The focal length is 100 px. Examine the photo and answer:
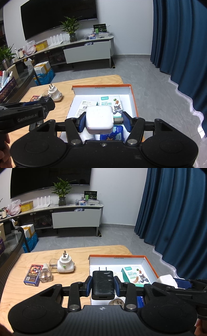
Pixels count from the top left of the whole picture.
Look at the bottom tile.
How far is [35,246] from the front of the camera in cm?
105.8

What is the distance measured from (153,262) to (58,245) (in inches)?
47.58

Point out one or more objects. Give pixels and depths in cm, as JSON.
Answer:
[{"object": "orange-rimmed box", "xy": [149, 264], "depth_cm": 34.9}, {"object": "black charger", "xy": [103, 284], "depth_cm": 13.7}]

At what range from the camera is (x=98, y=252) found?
0.451 meters

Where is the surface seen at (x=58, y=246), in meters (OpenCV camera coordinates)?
(-0.561, -0.123, 1.113)

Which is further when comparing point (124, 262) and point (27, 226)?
point (27, 226)

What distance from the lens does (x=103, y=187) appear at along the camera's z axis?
1235 millimetres

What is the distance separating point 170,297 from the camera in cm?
6.1

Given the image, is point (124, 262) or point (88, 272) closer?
point (88, 272)

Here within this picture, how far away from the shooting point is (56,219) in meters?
1.027

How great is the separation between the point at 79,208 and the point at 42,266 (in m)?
1.002

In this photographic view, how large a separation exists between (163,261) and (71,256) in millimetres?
1166

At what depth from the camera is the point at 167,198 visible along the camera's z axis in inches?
36.01

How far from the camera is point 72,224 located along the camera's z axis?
44.63 inches

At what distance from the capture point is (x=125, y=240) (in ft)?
4.727

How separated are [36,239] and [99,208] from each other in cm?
94.9

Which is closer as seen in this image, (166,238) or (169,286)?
(169,286)

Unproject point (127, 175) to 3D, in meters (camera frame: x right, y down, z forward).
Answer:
(0.401, -1.320, 1.111)
